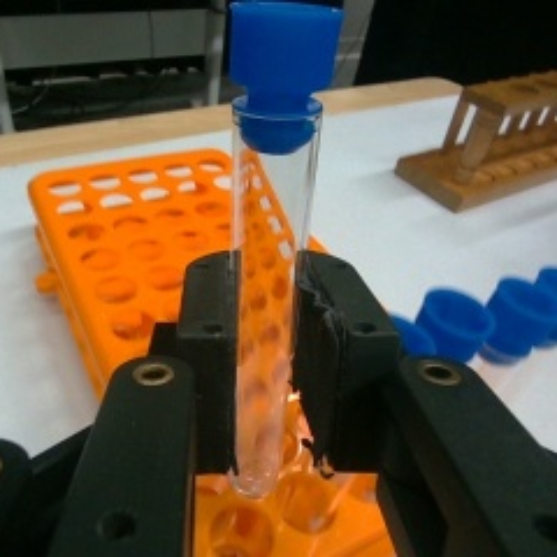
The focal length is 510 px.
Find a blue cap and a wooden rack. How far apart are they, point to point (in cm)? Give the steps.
Blue cap: pixel (456, 319), depth ≈ 11.5 cm
Wooden rack: pixel (523, 149), depth ≈ 45.4 cm
Difference across the image ≈ 25.6 cm
Depth difference = 45.4 - 11.5 = 33.9 cm
Straight-line distance = sqrt(difference across the image^2 + depth difference^2) = sqrt(25.6^2 + 33.9^2) = 42.5 cm
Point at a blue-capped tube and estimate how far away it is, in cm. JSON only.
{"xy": [284, 33], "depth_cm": 6.0}
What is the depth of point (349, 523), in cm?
14.8
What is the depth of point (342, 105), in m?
0.59
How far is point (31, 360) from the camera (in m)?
0.24
